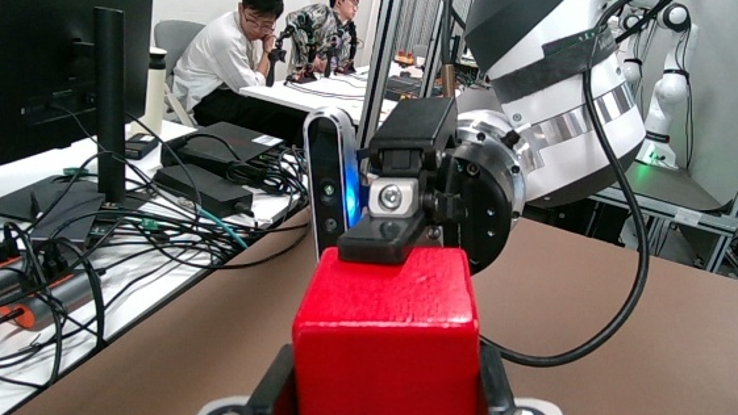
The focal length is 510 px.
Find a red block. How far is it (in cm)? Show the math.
Pixel: (386, 335)
Edge pixels: (295, 359), (478, 359)
Size in the image = 478 - 295 = 183 px
Actual size: about 4.8 cm
Depth = focal length * actual size / size in the image = 510 * 4.8 / 183 = 13.4 cm
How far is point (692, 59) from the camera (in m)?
2.76
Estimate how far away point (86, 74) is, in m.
0.87
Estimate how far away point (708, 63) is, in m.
2.57
